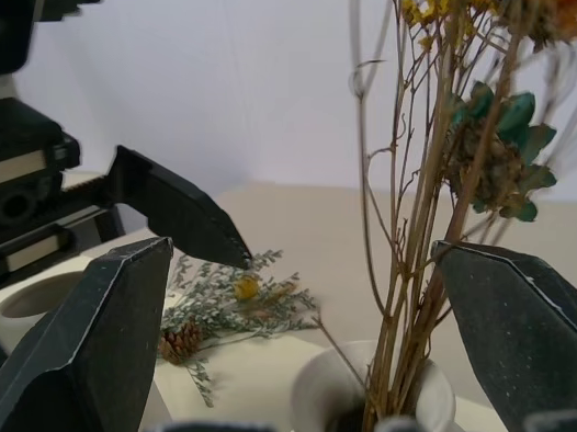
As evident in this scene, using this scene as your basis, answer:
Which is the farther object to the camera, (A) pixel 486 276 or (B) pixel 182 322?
(B) pixel 182 322

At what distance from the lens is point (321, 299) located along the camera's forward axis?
18.02 inches

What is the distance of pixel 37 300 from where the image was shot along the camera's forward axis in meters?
0.210

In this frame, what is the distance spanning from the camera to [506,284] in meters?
0.079

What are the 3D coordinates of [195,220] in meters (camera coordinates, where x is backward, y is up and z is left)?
(-0.152, -0.002, 0.033)

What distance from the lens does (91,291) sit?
0.068 m

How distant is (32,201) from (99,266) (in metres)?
0.087

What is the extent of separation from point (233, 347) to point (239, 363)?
27 mm

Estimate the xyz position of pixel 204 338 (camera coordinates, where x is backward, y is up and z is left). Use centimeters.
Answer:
(-40.8, -11.6, 7.9)

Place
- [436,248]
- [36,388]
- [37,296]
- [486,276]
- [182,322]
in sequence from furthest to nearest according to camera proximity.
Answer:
[182,322] > [37,296] > [436,248] > [486,276] > [36,388]

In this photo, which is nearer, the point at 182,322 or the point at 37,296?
the point at 37,296

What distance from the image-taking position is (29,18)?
12.6cm

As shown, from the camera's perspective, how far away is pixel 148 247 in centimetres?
8.8

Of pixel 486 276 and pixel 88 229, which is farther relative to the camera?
pixel 88 229

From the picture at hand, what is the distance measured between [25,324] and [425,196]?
6.54 inches

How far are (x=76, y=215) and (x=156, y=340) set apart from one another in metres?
0.094

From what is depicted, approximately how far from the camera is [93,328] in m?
0.061

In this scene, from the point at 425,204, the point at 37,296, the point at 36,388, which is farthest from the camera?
the point at 37,296

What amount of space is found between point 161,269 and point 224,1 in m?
0.776

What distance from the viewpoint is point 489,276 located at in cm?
8.4

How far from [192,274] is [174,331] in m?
0.144

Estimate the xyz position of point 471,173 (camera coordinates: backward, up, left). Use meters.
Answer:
(-0.144, 0.014, -0.060)

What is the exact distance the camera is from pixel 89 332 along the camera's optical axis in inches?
2.37
